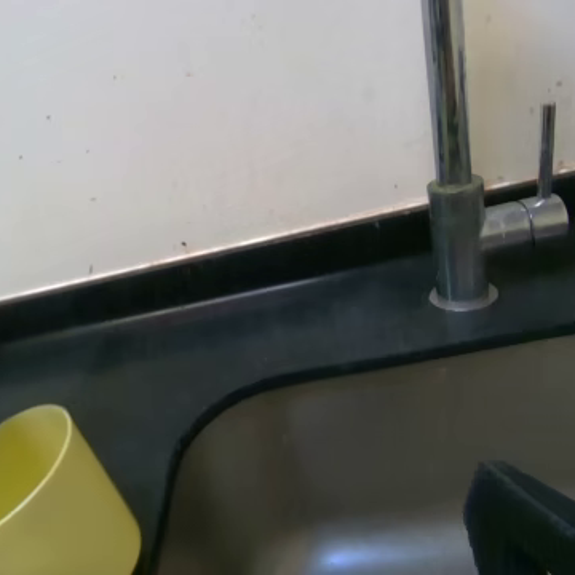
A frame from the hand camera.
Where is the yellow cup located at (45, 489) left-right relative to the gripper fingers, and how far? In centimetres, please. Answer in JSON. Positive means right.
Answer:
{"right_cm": -7.0}
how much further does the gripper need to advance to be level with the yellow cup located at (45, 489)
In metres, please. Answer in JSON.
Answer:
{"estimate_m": 0.079}
